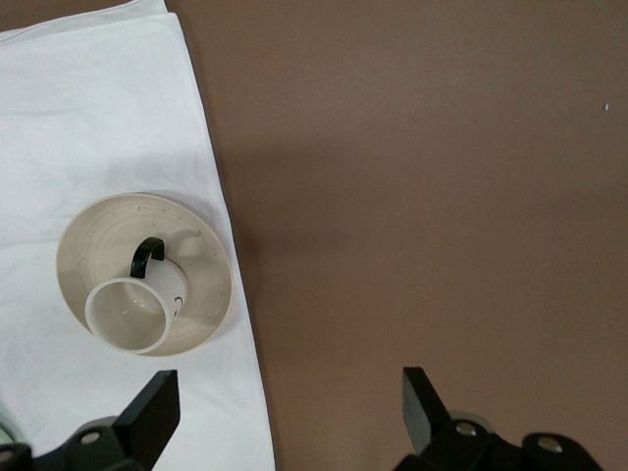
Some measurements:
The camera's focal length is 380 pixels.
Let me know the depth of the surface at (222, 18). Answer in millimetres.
429 mm.
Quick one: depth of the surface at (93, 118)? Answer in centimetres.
45.3 cm.
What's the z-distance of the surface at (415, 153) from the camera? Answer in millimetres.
472 mm.
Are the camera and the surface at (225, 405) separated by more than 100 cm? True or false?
False.
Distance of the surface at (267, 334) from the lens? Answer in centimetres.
54.4 cm.
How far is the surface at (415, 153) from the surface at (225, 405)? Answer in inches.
17.9 in.
